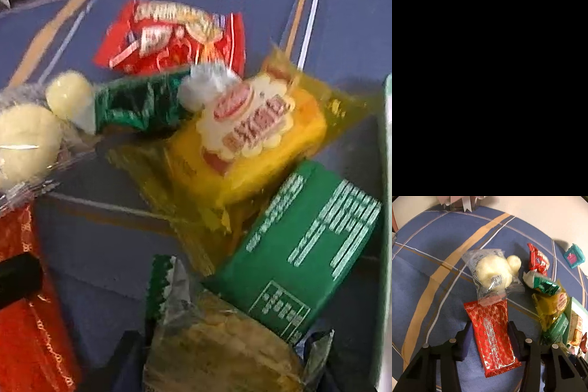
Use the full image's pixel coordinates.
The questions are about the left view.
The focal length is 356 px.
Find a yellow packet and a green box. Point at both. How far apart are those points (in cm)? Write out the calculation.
Yellow packet: pixel (250, 138), depth ≈ 13.3 cm
Green box: pixel (302, 254), depth ≈ 12.8 cm
Gap across the image ≈ 4.8 cm
Depth gap = 13.3 - 12.8 = 0.5 cm
Total distance = √(gap across the image² + depth gap²) = √(4.8² + 0.5²) = 4.8 cm
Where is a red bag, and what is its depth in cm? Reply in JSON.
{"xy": [175, 37], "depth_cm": 17.0}
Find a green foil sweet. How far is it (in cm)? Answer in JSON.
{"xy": [140, 104], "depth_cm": 15.4}
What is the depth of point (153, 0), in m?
0.237
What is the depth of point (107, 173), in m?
0.188
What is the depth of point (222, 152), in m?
0.134
